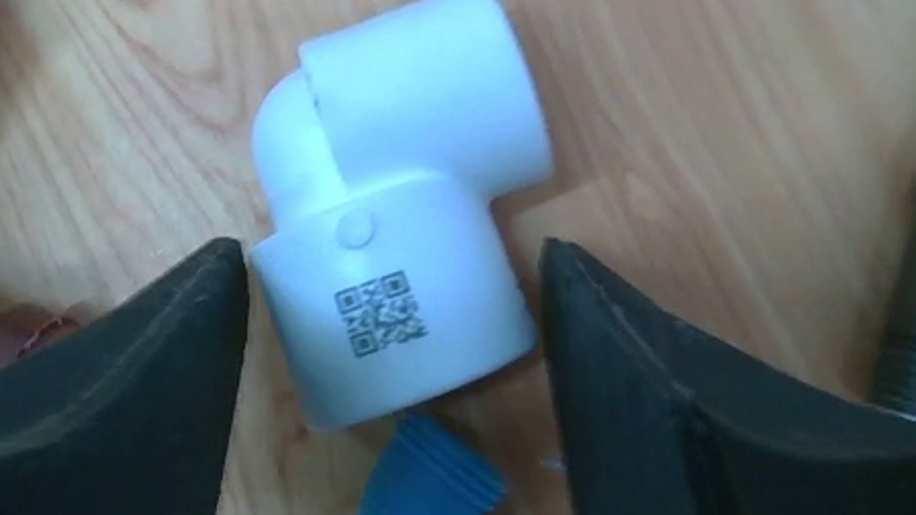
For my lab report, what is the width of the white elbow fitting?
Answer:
47 millimetres
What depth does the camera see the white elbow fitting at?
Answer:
125 millimetres
